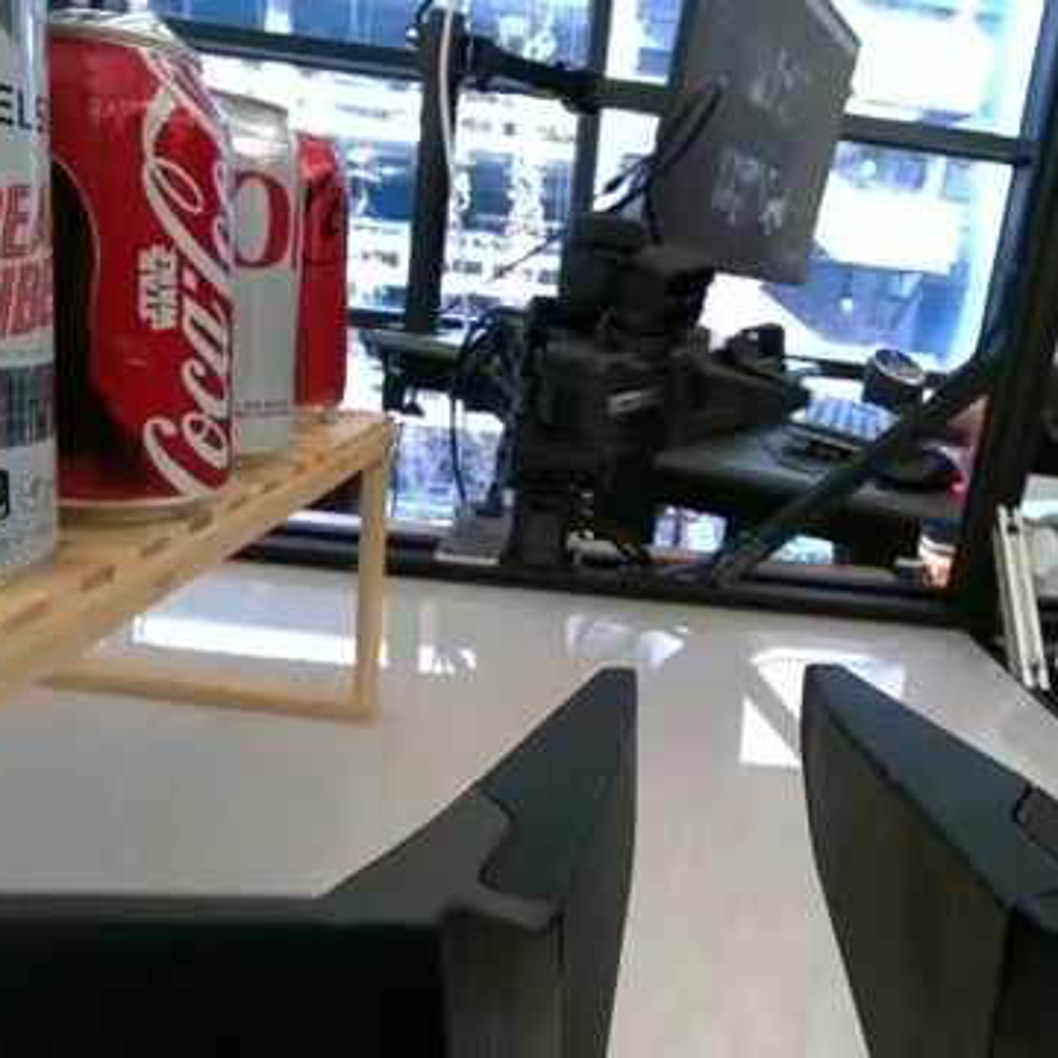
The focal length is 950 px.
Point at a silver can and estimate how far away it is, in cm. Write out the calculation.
Pixel: (268, 192)
Edge pixels: (256, 102), (274, 454)
Apparent size = sqrt((274 - 256)^2 + (454 - 102)^2) = 352 px
Actual size ≈ 11.5 cm
Distance from the camera = focal length * actual size / apparent size = 950 * 11.5 / 352 = 31.0 cm
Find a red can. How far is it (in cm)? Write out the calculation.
Pixel: (327, 186)
Edge pixels: (323, 139), (323, 415)
Apparent size = 415 - 139 = 276 px
Actual size ≈ 11.6 cm
Distance from the camera = focal length * actual size / apparent size = 950 * 11.6 / 276 = 39.9 cm
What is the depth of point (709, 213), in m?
1.119
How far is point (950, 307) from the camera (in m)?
3.232
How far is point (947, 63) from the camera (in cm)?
296.3
